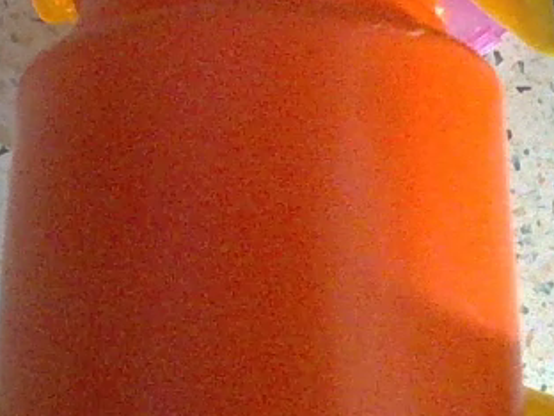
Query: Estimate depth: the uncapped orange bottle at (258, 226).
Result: 0.053 meters
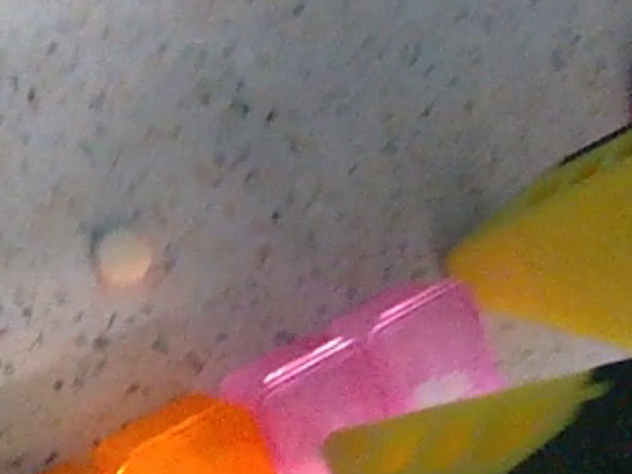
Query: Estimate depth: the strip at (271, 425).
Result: 0.151 meters
